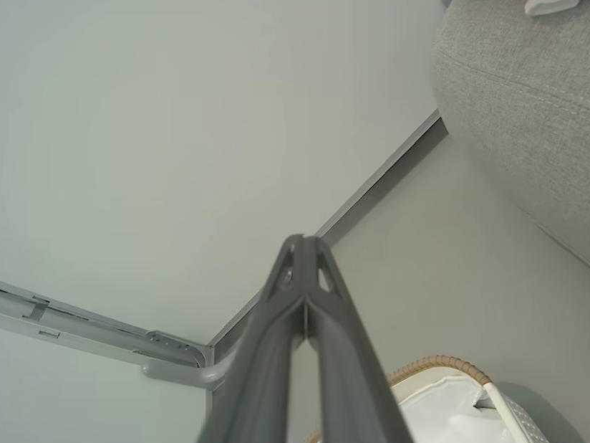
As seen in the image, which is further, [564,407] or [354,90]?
[354,90]

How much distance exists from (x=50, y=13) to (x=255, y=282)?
0.64 meters

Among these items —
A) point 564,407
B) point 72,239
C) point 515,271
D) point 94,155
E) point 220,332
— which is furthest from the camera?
point 220,332

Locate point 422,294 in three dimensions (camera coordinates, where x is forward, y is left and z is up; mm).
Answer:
(605, -219, -125)

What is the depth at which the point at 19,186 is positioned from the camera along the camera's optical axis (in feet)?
2.03

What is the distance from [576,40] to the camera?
0.652ft

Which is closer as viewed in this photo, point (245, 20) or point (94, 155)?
point (245, 20)

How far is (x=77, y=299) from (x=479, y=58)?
0.88 meters

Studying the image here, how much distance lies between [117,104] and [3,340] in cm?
48.1

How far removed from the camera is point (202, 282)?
83.0 cm

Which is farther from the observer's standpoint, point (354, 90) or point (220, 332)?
point (220, 332)

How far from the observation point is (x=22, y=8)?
1.543 ft

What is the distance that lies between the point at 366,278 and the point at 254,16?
20.42 inches

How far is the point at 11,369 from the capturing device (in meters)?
0.60

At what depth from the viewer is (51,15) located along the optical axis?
48.3cm

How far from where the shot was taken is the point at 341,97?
2.066 ft

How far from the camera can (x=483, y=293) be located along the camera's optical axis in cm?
52.2

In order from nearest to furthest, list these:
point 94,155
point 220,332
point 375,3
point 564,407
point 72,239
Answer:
point 564,407
point 375,3
point 94,155
point 72,239
point 220,332

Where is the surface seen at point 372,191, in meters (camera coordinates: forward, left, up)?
(0.840, -0.186, 0.071)

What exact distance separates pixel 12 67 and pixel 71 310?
0.54 m

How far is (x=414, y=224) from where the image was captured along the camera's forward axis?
0.69 metres

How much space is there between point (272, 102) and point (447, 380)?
19.44 inches

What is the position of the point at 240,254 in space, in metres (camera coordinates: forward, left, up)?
(0.799, 0.122, -0.075)
